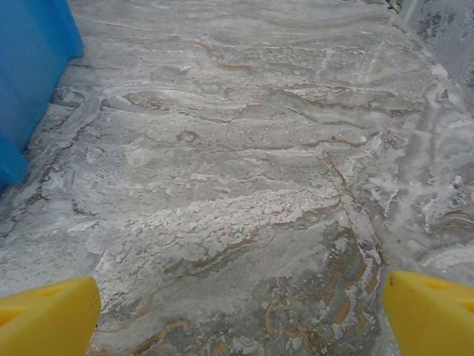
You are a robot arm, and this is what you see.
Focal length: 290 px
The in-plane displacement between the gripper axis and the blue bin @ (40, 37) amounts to 15 cm left and 8 cm up.
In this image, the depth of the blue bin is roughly 21 cm.
